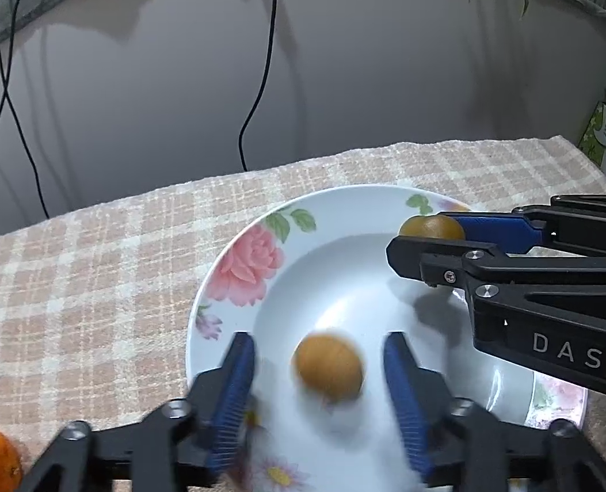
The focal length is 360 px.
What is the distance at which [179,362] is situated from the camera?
0.512ft

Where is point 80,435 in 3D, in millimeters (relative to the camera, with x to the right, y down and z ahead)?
(-55, 46, 65)

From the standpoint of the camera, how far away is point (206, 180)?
25.3cm

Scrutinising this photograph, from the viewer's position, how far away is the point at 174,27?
27.8cm

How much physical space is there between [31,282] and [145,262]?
0.086m

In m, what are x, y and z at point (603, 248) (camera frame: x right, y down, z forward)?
(0.124, 0.001, 0.107)

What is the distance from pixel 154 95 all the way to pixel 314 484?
0.361m

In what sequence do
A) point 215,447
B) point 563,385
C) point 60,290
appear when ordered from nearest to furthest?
point 215,447, point 563,385, point 60,290

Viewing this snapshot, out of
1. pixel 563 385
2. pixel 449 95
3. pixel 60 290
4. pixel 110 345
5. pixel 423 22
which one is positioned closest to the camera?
pixel 563 385

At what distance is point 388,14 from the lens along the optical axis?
32.6 cm

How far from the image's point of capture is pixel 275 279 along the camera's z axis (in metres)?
0.166

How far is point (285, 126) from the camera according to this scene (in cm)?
40.3

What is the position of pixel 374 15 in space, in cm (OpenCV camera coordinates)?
(7.6, -25.4, 32.4)

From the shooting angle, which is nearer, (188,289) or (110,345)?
(110,345)

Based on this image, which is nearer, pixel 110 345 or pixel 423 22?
pixel 110 345

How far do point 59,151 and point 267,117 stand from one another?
247 millimetres

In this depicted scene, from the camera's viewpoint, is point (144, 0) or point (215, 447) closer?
point (215, 447)

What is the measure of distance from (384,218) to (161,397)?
0.146 m

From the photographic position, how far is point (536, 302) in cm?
7.5

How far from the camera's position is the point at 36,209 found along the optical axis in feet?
1.164

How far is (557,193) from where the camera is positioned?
254 mm

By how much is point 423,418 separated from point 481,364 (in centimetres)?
9.7

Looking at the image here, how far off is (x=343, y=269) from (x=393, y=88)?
1.048 feet
